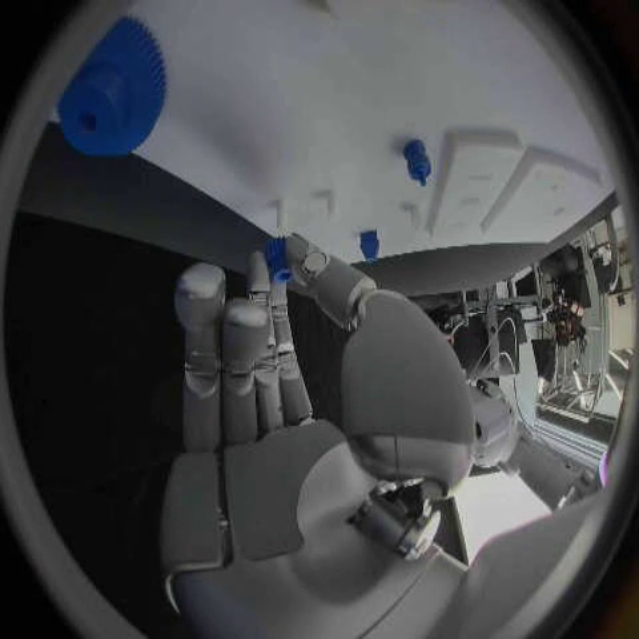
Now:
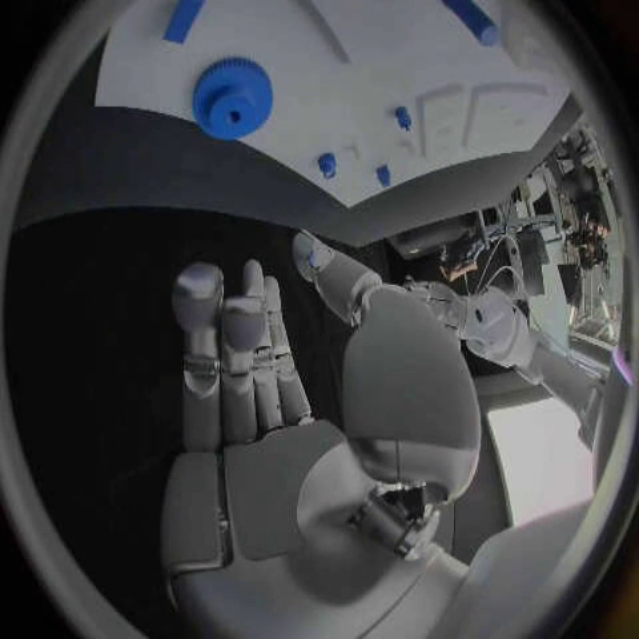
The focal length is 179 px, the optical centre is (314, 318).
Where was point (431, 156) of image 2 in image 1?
[440, 232]
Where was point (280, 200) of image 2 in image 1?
[225, 247]
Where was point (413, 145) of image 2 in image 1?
[420, 211]
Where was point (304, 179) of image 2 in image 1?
[254, 227]
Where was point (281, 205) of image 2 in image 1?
[229, 253]
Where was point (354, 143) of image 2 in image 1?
[330, 188]
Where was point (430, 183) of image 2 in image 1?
[425, 261]
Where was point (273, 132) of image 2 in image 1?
[185, 147]
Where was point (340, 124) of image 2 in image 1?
[304, 147]
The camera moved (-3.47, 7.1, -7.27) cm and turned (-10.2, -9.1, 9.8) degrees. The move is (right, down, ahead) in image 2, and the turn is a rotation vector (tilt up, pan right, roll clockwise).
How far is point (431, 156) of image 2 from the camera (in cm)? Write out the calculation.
In image 1: (440, 232)
Lens distortion: too large to triangulate
Depth ≈ 19.2 cm
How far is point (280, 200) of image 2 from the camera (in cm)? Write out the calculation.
In image 1: (225, 247)
Lens distortion: too large to triangulate
Depth ≈ 27.5 cm
